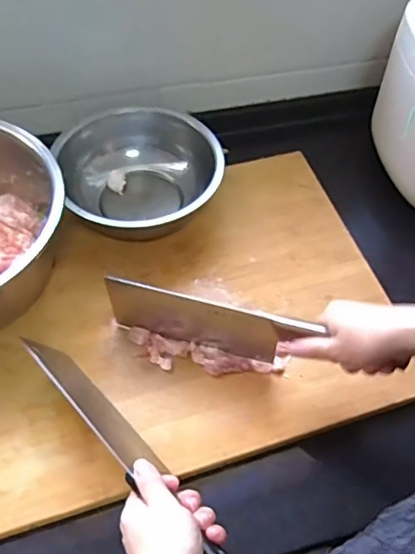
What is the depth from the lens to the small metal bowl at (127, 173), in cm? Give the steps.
Edge pixels: (53, 155), (224, 155)
True size parallel to the image plane ≈ 21.5 cm
Size in the image = 224 - 53 = 171 px
Focal length ≈ 530 px
Distance = focal length · true size / size in the image = 530 · 21.5 / 171 = 66.6 cm
